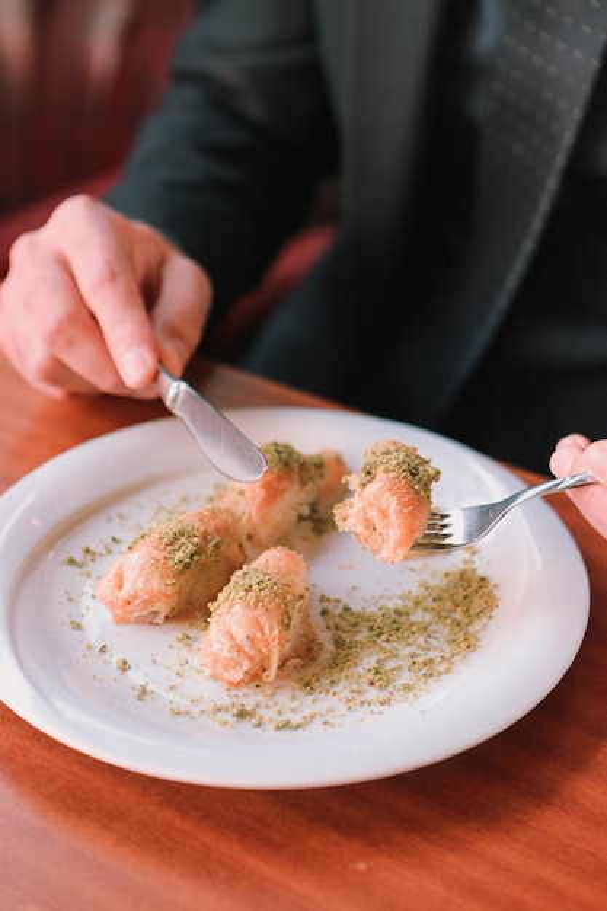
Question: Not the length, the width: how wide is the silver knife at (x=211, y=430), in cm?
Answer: 1.6 cm

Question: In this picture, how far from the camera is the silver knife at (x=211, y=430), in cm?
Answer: 70.7 cm

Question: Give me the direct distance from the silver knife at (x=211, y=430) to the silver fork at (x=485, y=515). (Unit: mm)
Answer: 127 mm

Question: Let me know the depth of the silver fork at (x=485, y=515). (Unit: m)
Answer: 0.661 m

